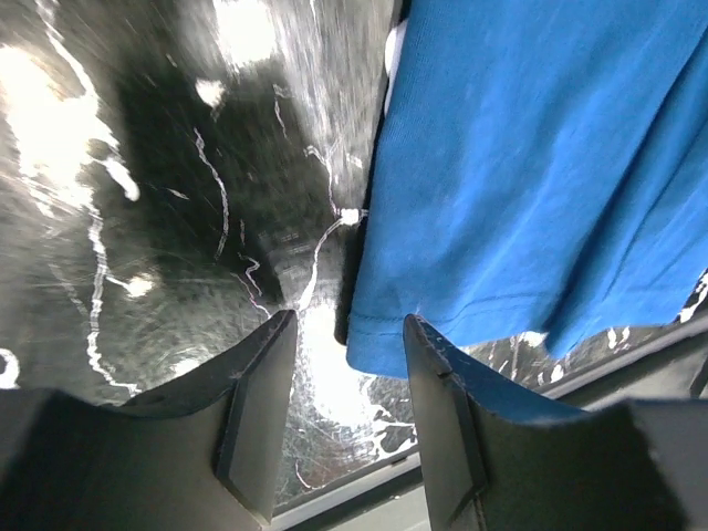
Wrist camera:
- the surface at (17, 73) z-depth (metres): 0.095
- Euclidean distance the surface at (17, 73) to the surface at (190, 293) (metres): 0.071
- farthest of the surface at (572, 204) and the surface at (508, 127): surface at (572, 204)
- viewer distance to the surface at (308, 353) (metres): 0.171
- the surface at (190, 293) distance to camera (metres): 0.139
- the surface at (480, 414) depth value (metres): 0.065
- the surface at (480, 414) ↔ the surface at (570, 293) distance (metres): 0.159
